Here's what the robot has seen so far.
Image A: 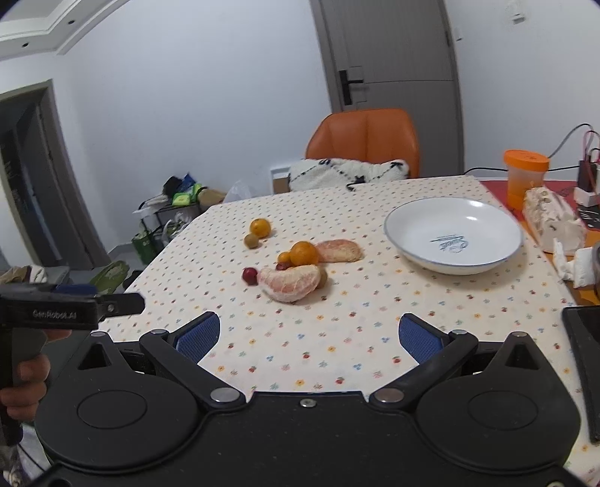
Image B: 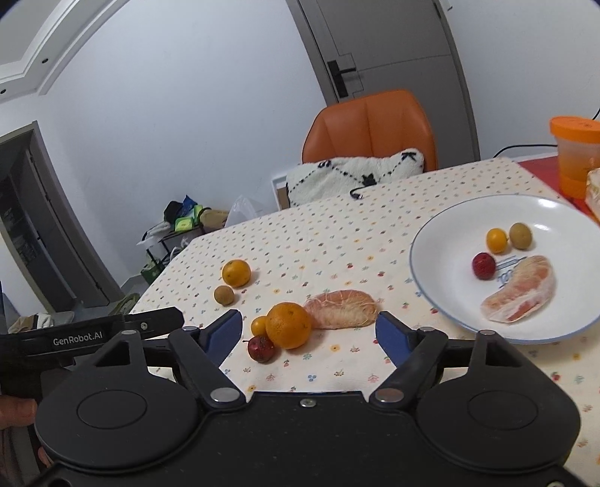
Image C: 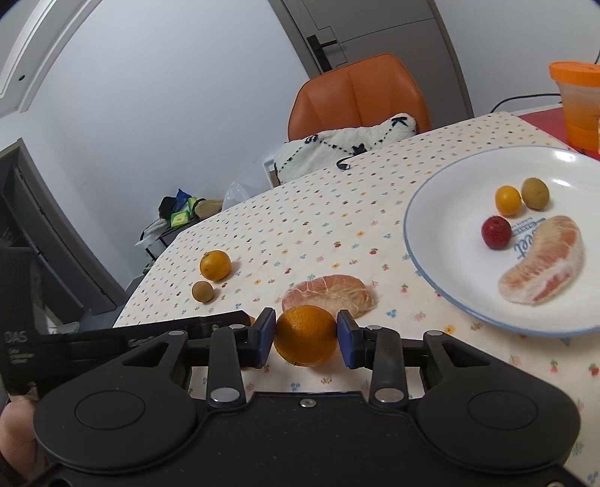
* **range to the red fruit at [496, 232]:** 16.1 cm
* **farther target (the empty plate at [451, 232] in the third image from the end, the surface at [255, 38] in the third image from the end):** The surface at [255, 38] in the third image from the end
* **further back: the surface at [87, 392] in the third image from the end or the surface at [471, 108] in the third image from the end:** The surface at [471, 108] in the third image from the end
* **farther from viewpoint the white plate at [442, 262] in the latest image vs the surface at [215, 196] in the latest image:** The surface at [215, 196] in the latest image
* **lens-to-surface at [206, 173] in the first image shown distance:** 188.7 cm
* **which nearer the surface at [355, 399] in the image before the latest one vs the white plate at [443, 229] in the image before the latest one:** The surface at [355, 399] in the image before the latest one
